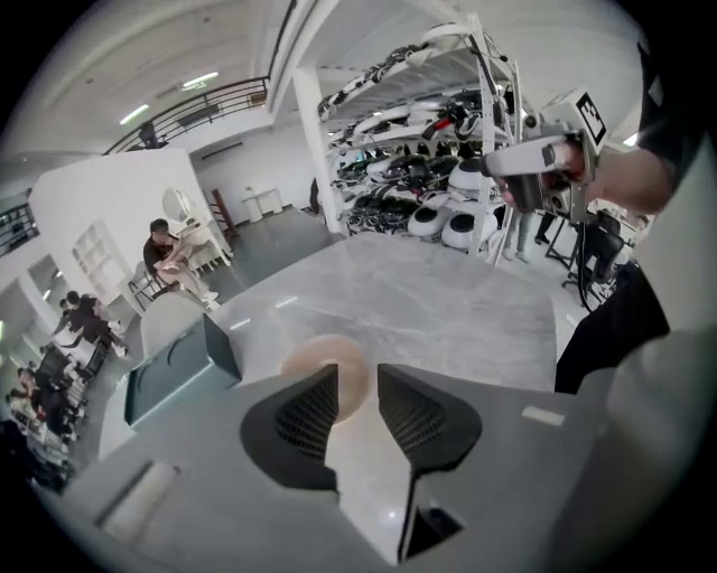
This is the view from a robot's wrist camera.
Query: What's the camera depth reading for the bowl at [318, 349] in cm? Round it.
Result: It's 23 centimetres away.
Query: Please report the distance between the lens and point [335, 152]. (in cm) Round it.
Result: The depth is 167 centimetres.
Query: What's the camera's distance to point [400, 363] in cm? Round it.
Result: I'd estimate 24 centimetres.
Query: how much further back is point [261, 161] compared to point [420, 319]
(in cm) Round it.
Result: My estimate is 359 centimetres.
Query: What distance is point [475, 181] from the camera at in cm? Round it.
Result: Approximately 73 centimetres.
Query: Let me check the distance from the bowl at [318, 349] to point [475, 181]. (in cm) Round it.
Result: Looks like 107 centimetres.
